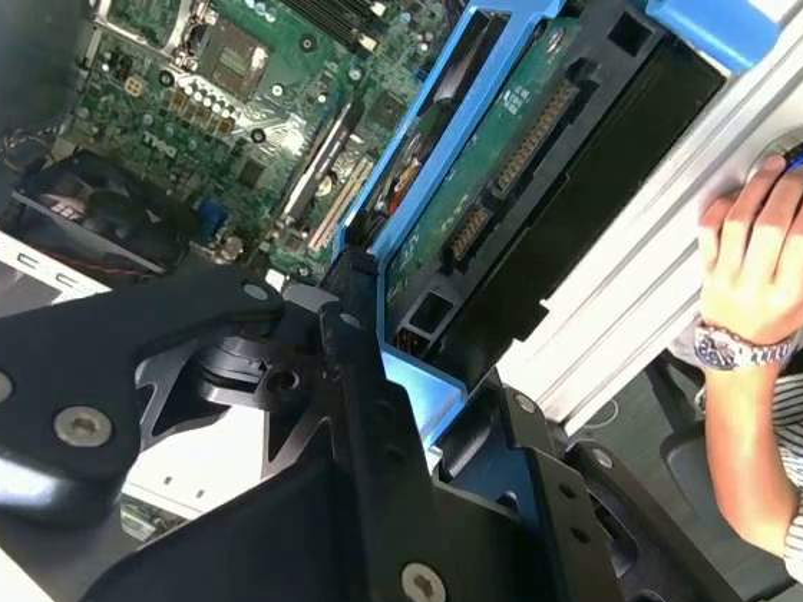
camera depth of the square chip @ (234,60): 399 mm.
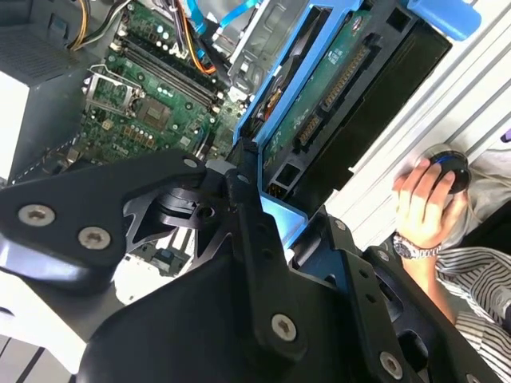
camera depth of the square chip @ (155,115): 461 mm.
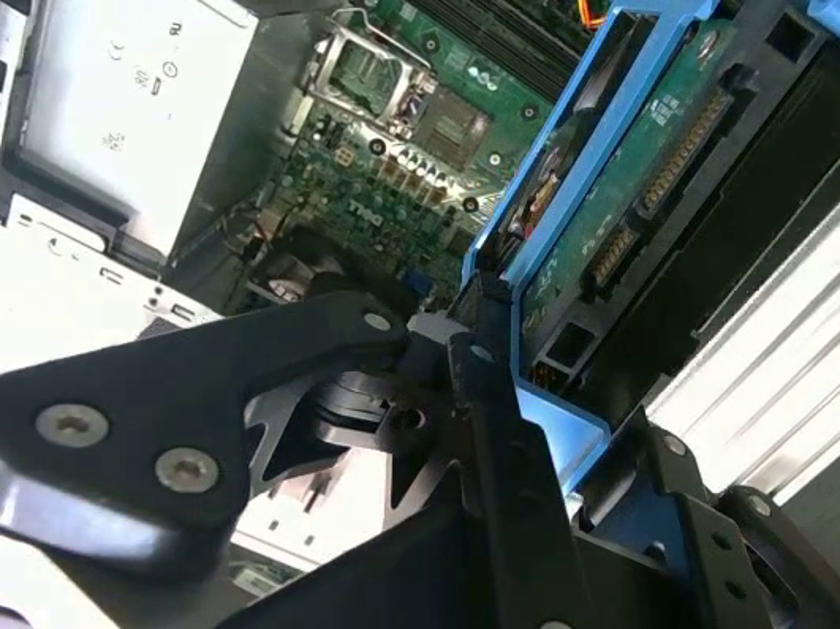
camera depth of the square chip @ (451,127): 419 mm.
